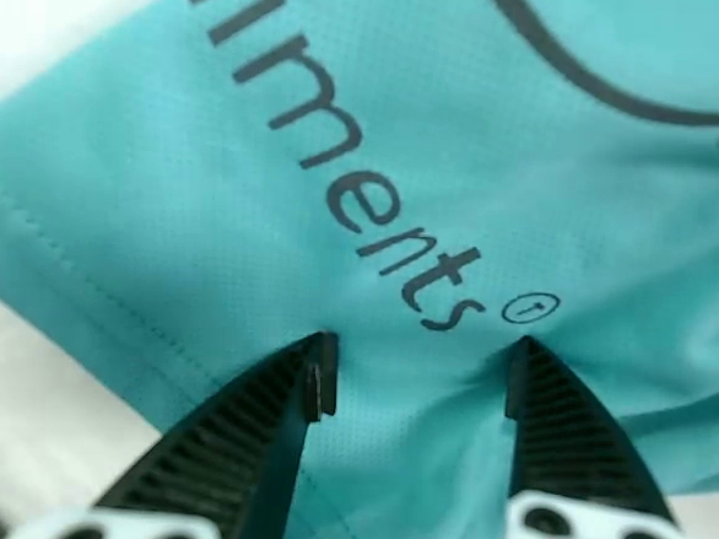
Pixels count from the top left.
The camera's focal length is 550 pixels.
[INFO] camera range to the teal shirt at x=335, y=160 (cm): 10
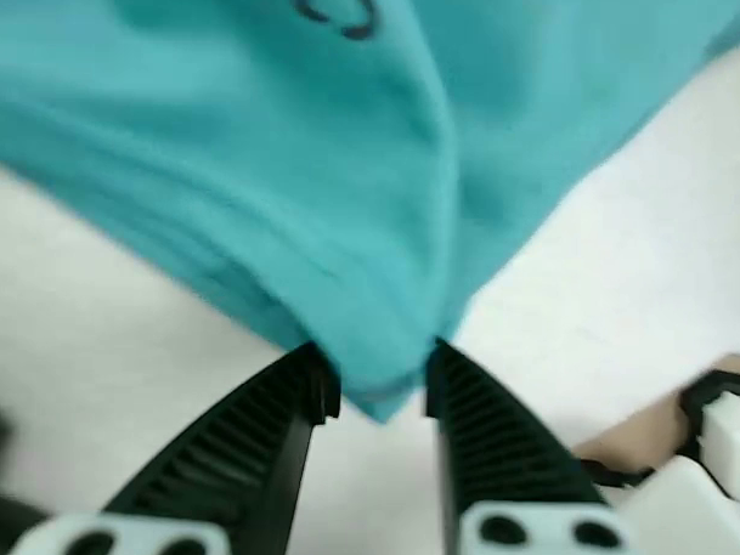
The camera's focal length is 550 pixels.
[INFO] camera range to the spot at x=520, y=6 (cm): 12
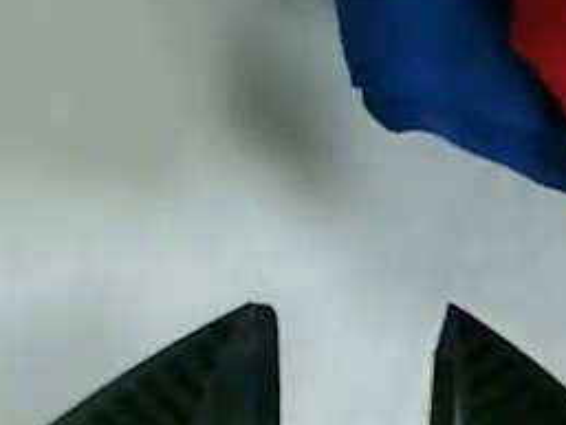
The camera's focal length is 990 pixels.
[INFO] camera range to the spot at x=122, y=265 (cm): 15
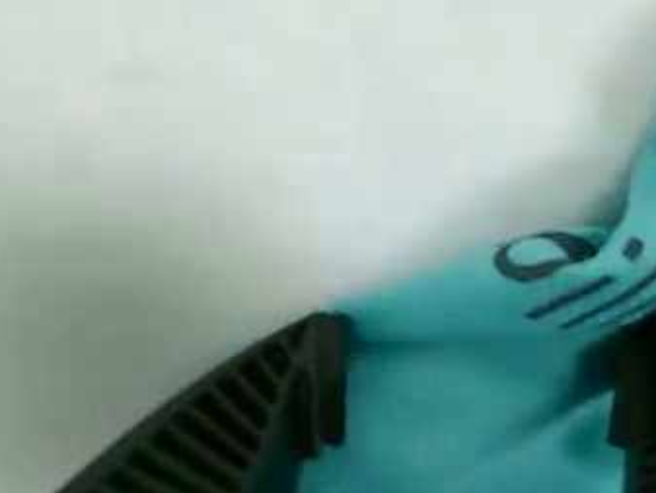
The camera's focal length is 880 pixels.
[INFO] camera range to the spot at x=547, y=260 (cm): 11
